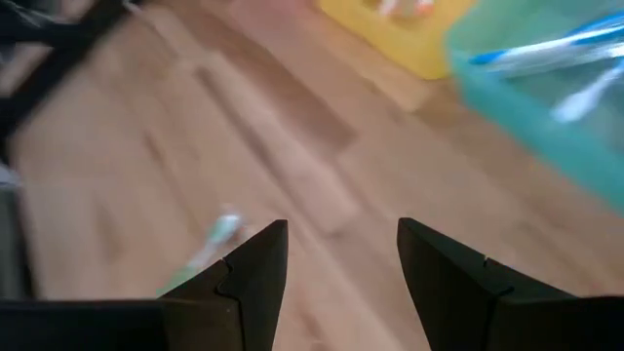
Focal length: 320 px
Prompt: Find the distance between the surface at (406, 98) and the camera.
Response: 27.8 centimetres.

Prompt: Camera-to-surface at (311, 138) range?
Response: 30.1 centimetres.

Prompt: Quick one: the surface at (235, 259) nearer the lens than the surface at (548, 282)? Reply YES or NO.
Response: YES.

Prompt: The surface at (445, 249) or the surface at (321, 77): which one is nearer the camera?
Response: The surface at (445, 249).

